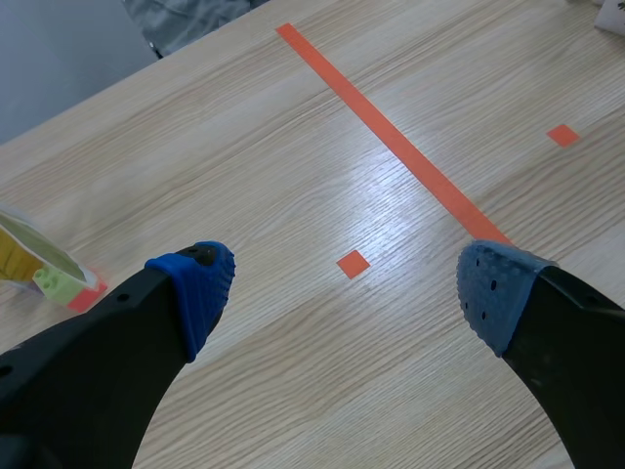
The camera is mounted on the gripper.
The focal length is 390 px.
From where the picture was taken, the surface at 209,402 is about 28.8 centimeters away.
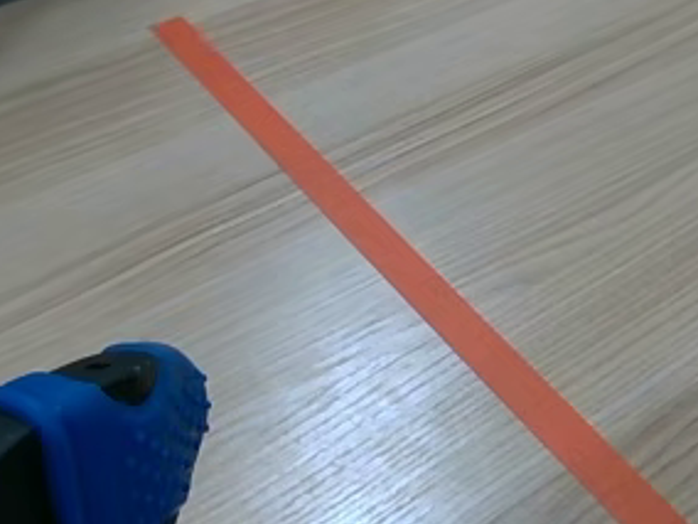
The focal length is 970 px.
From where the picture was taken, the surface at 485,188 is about 43.6 centimeters away.
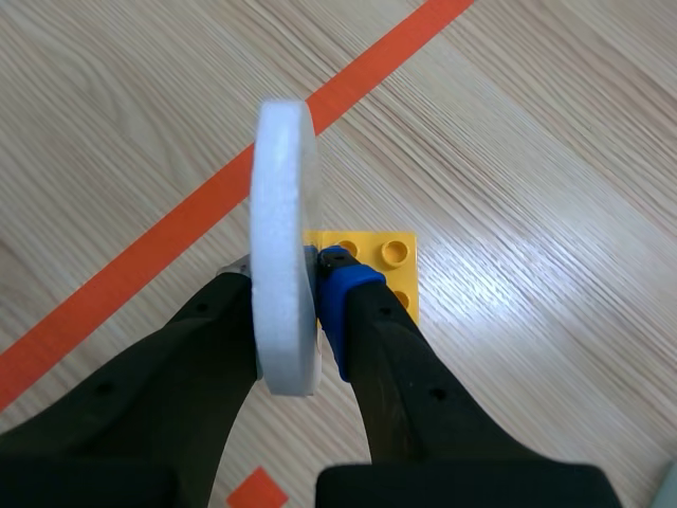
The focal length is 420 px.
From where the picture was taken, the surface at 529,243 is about 22.1 centimeters away.
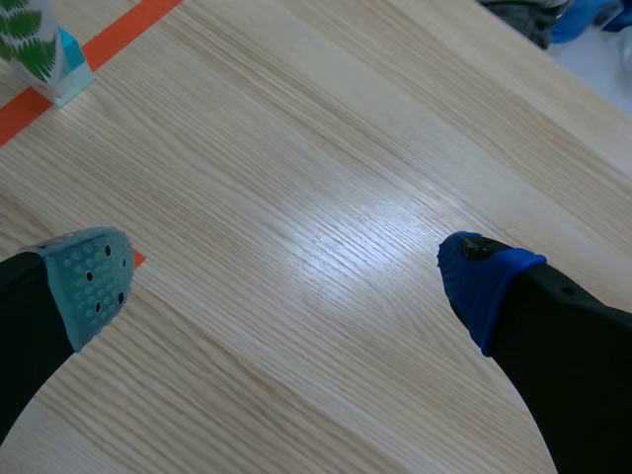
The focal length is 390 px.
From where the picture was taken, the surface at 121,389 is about 22.0 centimeters away.
